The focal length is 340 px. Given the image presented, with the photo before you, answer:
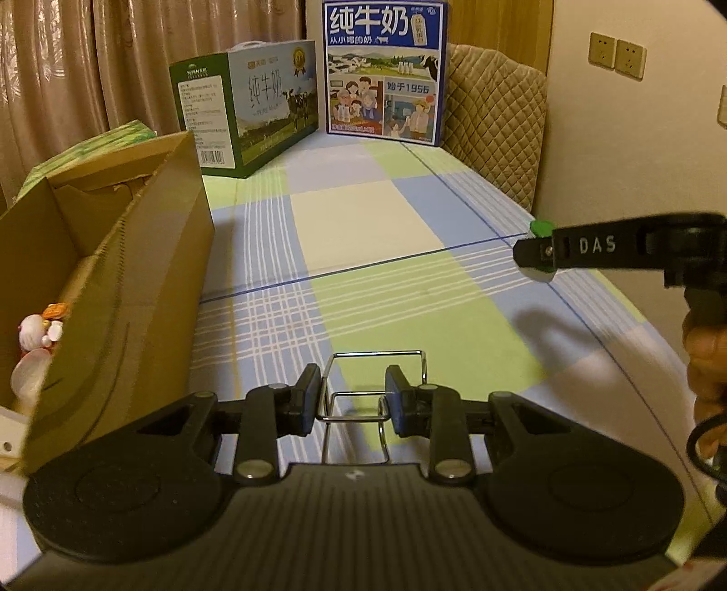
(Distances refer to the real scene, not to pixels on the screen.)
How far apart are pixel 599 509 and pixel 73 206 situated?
484mm

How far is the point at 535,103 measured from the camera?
26.79 inches

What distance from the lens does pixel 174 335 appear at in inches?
8.45

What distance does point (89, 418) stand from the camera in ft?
0.319

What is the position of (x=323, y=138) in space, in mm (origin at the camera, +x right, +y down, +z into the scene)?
(-61, -296, 619)

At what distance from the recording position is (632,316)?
264 mm

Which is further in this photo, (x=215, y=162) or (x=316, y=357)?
(x=215, y=162)

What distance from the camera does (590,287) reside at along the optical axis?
29.9 cm

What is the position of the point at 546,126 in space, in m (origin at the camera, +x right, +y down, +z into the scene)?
(0.557, -0.471, 0.787)

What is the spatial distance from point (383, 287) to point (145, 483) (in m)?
0.267

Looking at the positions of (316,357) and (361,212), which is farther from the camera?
(361,212)

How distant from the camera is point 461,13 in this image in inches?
21.48

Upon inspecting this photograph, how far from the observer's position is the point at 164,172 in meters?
0.214

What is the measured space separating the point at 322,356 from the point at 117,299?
151 mm

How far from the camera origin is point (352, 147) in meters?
0.570

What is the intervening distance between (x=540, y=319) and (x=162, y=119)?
1520 millimetres

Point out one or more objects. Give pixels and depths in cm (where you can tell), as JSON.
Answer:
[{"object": "blue carton", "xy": [386, 73], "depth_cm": 51.5}, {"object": "checked bed sheet", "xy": [359, 227], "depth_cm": 37.7}, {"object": "bent wire rack", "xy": [379, 354]}, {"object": "green-sided carton", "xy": [246, 109], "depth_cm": 43.1}, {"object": "open cardboard box", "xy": [114, 282], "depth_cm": 13.8}]

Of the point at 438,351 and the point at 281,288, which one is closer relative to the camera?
the point at 438,351
